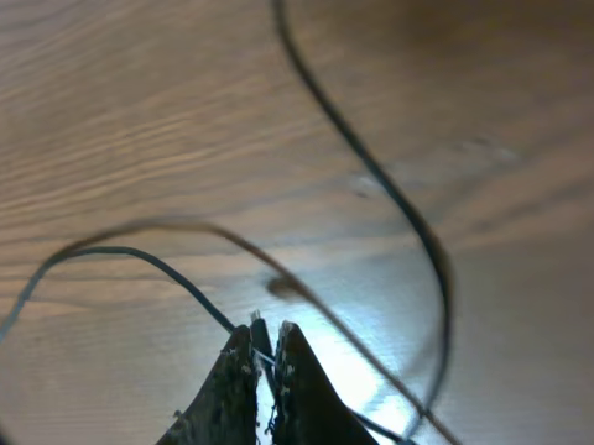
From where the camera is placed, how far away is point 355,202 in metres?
0.228

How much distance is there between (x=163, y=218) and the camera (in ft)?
0.835

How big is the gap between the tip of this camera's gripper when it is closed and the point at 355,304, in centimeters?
15.0

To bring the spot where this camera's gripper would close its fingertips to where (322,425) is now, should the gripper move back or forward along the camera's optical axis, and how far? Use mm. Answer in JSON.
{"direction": "back", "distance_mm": 37}

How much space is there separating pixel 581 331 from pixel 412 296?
0.270 feet

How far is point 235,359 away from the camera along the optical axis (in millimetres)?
77

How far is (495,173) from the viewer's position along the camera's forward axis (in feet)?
0.694

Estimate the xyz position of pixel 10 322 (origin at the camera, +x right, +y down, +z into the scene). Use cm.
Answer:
(-22.8, 7.9, 29.8)

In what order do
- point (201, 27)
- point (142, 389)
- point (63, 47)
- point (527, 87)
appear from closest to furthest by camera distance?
point (527, 87) < point (201, 27) < point (63, 47) < point (142, 389)

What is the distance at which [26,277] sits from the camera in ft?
0.942

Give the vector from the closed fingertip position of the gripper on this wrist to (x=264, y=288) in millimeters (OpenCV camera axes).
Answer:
(-12, 7, 153)

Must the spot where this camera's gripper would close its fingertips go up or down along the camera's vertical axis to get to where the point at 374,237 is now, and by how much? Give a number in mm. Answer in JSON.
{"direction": "up", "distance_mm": 26}

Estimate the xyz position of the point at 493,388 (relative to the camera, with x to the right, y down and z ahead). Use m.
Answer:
(0.107, 0.092, 0.230)

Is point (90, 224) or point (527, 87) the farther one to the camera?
point (90, 224)

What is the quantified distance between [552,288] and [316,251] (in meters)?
0.122

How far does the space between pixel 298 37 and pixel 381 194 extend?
9.7 centimetres

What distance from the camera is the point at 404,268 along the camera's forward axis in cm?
22.9

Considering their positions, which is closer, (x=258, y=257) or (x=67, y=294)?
(x=258, y=257)

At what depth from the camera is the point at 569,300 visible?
215mm

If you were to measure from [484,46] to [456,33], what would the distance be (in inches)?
0.58

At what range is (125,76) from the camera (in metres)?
0.243

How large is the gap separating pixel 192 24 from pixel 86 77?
0.082 meters

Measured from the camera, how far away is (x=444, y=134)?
0.213 meters

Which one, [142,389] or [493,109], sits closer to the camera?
[493,109]

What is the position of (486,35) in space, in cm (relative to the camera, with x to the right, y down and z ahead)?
(9.2, -9.1, 20.2)

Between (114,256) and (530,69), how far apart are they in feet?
0.869

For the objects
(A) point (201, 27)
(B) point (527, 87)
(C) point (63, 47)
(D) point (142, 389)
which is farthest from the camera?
(D) point (142, 389)
